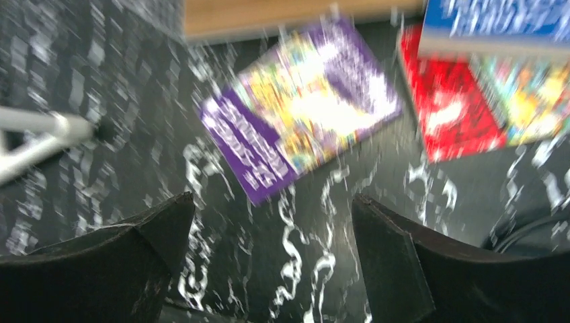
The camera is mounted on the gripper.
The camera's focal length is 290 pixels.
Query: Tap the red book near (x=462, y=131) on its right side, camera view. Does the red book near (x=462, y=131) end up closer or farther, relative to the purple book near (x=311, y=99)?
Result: Closer
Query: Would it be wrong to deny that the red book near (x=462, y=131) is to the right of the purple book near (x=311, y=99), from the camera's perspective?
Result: Yes
